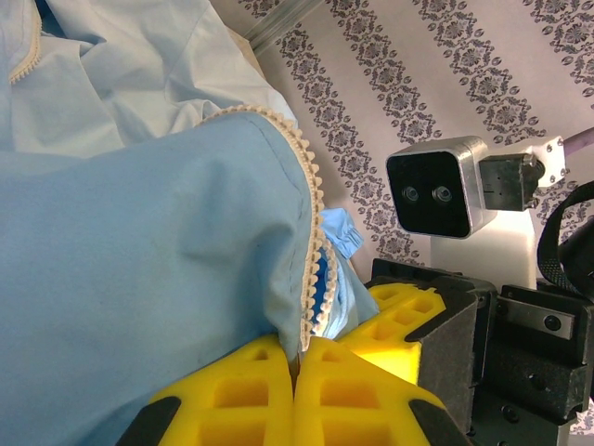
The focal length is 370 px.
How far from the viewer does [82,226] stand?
0.073 m

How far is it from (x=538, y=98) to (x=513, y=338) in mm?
584

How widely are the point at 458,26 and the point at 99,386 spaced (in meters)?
0.756

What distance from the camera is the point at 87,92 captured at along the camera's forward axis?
0.837 ft

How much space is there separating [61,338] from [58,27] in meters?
0.277

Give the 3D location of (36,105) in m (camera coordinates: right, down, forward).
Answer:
(-0.165, -0.078, 0.234)

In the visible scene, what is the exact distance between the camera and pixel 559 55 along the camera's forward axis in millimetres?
568

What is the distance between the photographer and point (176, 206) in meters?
0.081

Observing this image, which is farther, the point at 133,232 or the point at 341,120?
the point at 341,120

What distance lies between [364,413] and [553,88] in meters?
0.698

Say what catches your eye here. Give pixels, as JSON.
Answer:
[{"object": "pale toothed zipper strip", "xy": [316, 215]}]

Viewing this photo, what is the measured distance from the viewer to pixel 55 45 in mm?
237

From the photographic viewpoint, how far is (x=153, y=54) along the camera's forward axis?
1.102 ft

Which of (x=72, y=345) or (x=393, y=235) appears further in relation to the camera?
(x=393, y=235)

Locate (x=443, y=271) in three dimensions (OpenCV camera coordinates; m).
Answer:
(0.074, 0.022, 0.176)

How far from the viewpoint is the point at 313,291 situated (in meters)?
0.091

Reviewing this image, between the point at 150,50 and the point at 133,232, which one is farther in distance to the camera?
the point at 150,50

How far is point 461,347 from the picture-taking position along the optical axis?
0.443ft
